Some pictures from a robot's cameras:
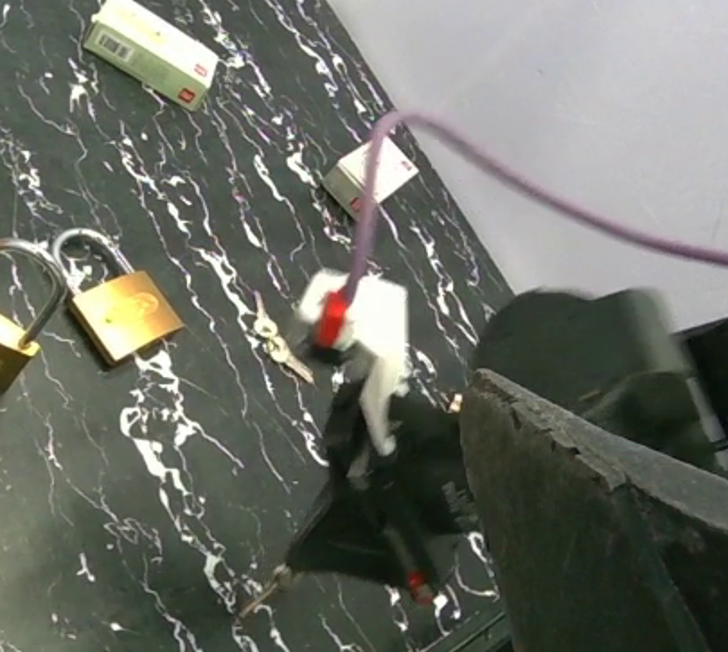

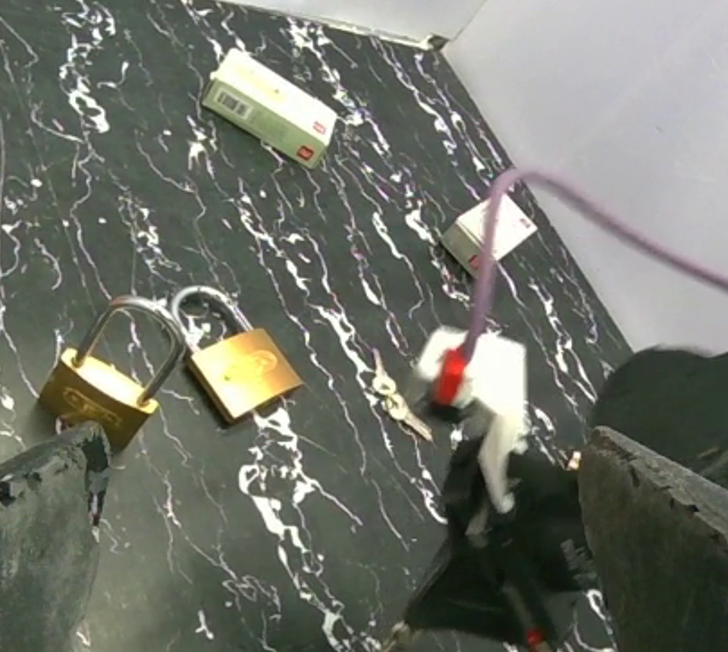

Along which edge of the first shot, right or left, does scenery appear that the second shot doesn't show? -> Right.
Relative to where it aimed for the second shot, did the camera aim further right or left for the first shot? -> Right.
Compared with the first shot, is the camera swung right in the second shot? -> No.
